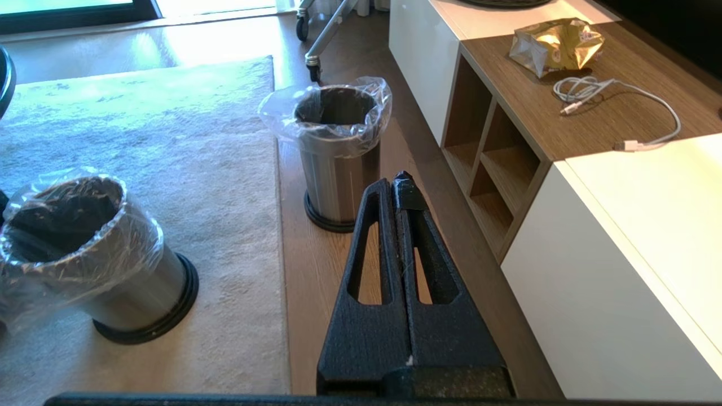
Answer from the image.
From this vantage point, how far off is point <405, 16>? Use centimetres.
Roughly 111.8 centimetres
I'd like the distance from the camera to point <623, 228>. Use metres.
Roughly 0.460 metres
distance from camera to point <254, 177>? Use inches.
Roughly 42.9 inches
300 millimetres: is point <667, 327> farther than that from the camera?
Yes
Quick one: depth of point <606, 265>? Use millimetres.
Roughly 469 millimetres
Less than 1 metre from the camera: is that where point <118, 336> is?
Yes
